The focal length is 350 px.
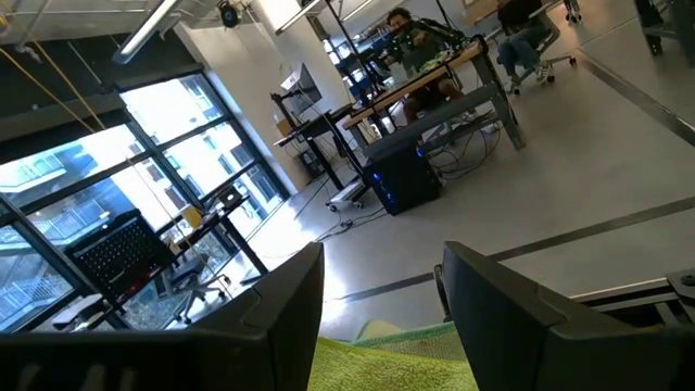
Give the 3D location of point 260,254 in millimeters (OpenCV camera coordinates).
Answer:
(-1045, 653, 4006)

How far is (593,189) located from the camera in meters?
1.873

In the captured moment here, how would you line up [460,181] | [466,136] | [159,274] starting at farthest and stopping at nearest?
[466,136]
[460,181]
[159,274]

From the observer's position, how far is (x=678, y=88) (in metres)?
2.223

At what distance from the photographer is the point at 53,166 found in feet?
11.294

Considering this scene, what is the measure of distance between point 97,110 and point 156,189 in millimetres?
1021

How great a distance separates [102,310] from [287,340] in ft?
9.016

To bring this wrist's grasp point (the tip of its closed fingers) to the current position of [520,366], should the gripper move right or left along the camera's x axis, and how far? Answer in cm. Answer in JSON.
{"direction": "right", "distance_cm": 2.1}

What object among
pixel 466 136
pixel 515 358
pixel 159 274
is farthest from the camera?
pixel 466 136

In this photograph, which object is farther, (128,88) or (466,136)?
(128,88)

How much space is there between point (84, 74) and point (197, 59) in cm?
139.5

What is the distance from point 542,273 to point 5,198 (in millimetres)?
4157

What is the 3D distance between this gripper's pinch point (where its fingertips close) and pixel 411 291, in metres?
1.991

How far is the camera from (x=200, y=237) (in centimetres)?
288.8

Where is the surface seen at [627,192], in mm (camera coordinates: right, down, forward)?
(1341, -20, 1717)

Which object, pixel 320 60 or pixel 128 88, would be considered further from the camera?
pixel 320 60

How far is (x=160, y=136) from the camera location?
14.104ft

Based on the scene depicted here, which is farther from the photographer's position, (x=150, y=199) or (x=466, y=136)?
(x=150, y=199)

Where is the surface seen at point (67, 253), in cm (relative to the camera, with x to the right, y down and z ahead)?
(-169.1, 33.7, 208.2)

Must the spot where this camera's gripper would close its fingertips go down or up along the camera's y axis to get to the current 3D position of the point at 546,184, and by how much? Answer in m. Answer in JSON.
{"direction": "up", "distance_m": 0.097}

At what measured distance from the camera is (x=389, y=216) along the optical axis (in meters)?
3.095

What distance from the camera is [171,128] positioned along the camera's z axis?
14.523ft

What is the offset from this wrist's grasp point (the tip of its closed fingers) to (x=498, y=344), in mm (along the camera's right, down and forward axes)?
(20, 12, -36)

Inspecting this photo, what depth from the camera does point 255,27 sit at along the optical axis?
5.344m

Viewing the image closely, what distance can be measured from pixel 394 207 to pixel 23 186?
340.8 centimetres

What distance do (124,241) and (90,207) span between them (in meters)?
1.692

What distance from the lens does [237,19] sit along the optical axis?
447.8cm
